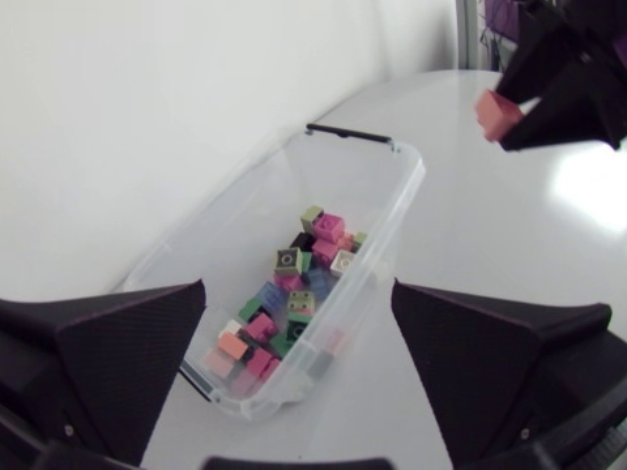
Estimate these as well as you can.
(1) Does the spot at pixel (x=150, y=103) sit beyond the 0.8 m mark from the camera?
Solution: No
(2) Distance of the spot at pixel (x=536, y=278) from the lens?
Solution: 0.327 m
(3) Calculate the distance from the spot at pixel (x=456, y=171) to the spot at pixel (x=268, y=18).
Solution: 0.472 m
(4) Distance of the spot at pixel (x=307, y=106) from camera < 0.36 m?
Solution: No
